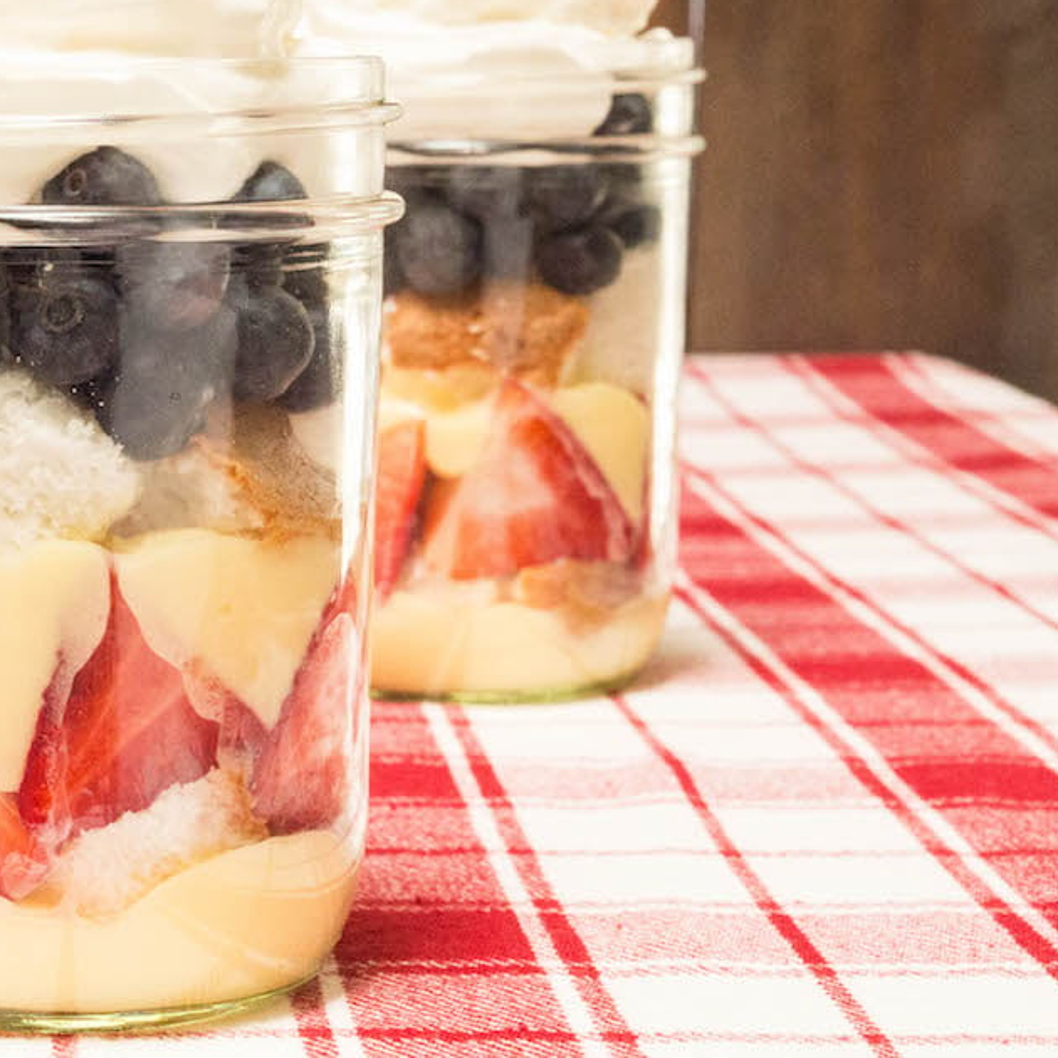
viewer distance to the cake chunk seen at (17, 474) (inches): 16.3
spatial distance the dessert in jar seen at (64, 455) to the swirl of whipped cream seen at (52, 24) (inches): 2.2
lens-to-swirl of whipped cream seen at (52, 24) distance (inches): 16.7
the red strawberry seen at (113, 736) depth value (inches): 16.5
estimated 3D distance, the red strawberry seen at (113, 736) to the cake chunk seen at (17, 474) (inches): 1.4
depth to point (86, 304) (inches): 16.2
